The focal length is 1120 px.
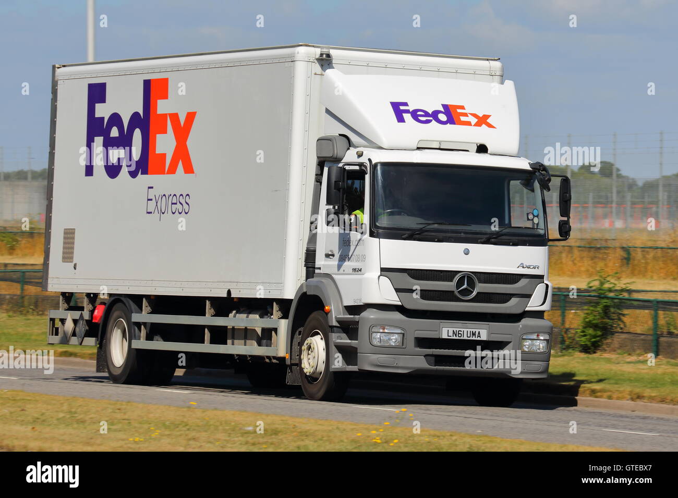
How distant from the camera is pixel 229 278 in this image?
15242 millimetres

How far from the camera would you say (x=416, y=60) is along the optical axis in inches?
585

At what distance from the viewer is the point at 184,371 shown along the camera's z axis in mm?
21688

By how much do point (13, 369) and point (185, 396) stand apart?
6.82 meters

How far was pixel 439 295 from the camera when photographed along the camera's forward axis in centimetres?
1323

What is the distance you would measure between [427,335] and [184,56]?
5738 mm

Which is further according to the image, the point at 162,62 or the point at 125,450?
the point at 162,62

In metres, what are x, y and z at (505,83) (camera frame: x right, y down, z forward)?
(2.21, -2.20, 14.86)

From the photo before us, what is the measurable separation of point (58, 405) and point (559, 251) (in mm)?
21068

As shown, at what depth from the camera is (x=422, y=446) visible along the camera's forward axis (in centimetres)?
990

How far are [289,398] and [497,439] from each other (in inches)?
195

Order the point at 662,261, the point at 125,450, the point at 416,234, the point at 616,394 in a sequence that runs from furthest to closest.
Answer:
the point at 662,261, the point at 616,394, the point at 416,234, the point at 125,450

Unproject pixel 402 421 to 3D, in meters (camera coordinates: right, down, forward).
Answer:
(0.69, 1.85, 12.06)

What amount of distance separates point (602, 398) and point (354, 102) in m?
5.45

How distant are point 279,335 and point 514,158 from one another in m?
3.77

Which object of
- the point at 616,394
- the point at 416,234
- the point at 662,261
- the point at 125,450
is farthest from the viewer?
the point at 662,261

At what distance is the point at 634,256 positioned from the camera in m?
30.1

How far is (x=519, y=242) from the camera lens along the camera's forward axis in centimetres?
1348

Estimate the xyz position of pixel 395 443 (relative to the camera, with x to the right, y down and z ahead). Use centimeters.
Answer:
(51, 174, 1002)

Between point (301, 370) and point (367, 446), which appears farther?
point (301, 370)

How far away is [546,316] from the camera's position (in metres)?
21.9

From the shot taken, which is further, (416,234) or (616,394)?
(616,394)

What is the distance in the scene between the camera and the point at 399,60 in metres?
14.8
